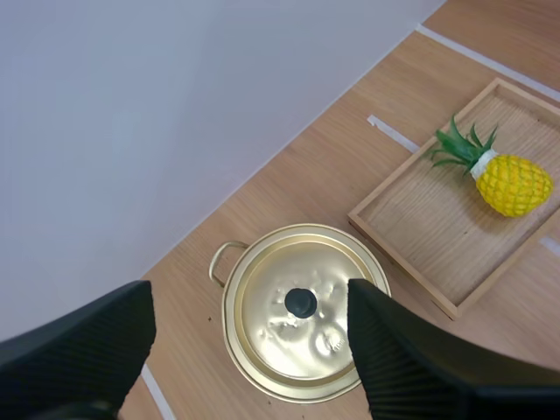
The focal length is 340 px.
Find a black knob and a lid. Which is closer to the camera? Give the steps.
Black knob: at (300, 301), depth ~ 30.8 cm
Lid: at (286, 289), depth ~ 34.1 cm
Comparison: 30.8 < 34.1
Closer to the camera: black knob
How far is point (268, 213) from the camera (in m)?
0.464
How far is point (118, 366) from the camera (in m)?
0.093
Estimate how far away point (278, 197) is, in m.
0.468
